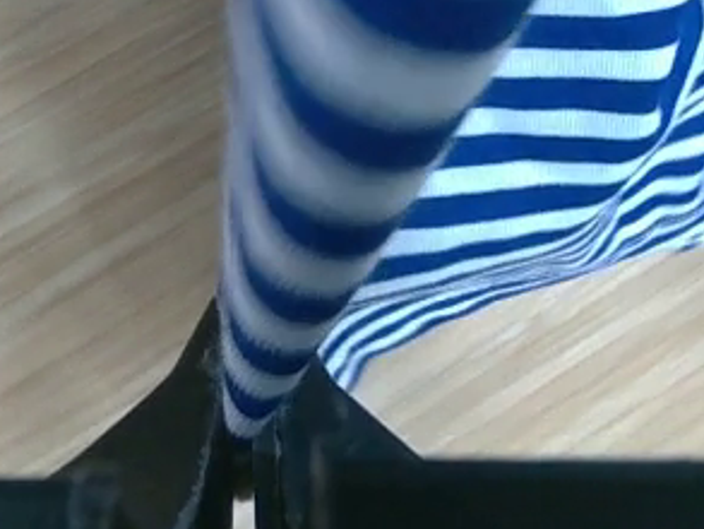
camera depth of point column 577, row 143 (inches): 7.2
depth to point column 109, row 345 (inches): 8.3
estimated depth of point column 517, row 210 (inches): 7.3
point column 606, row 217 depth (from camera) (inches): 7.8
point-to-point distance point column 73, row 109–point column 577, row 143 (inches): 4.2
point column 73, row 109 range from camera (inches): 7.9
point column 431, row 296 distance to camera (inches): 8.0
